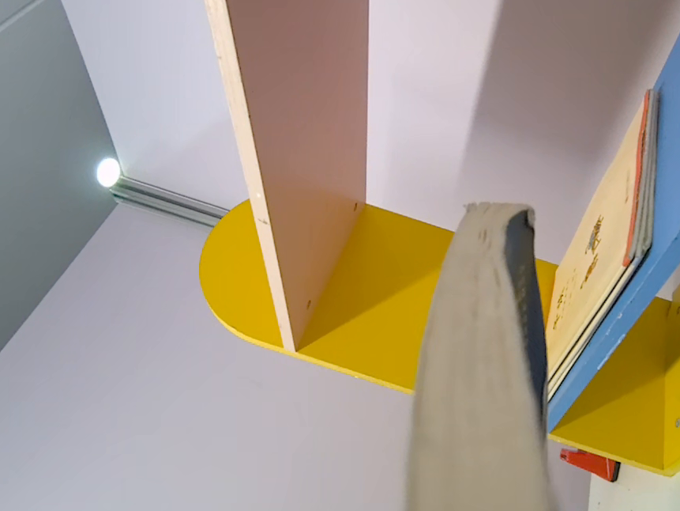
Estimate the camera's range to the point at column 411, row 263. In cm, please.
About 60.7 centimeters

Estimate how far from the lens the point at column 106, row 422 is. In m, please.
About 0.894 meters

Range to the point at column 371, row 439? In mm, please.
About 839 millimeters

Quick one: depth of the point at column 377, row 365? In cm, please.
About 54.0 centimeters

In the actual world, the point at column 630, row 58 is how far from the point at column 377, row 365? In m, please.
About 0.430 meters

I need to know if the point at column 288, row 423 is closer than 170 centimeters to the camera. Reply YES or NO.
YES

